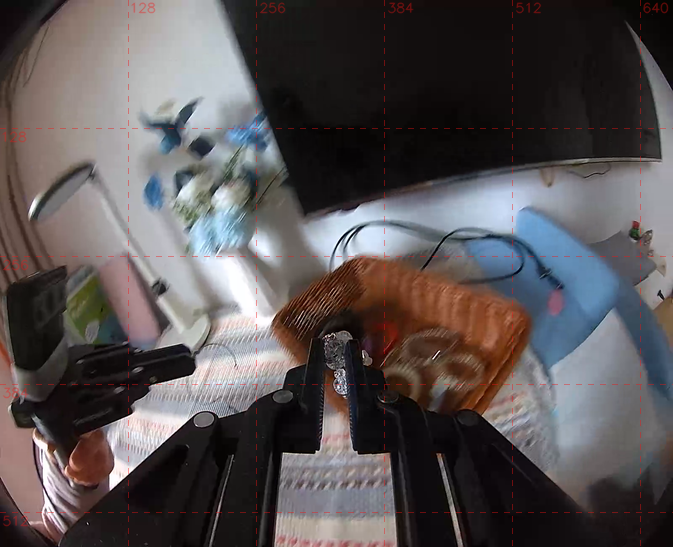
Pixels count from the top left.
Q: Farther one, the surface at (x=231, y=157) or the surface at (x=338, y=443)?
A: the surface at (x=231, y=157)
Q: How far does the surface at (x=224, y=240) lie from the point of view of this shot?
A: 13.8 in
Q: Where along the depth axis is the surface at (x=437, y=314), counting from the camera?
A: 12.2 in
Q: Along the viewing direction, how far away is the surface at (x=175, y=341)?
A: 19.4 in
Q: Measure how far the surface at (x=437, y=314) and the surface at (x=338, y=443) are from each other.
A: 7.7 in
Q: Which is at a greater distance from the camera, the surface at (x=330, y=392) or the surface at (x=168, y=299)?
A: the surface at (x=168, y=299)
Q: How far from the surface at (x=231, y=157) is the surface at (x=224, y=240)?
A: 6.2 in
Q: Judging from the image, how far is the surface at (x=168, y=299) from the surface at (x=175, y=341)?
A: 3.8 in
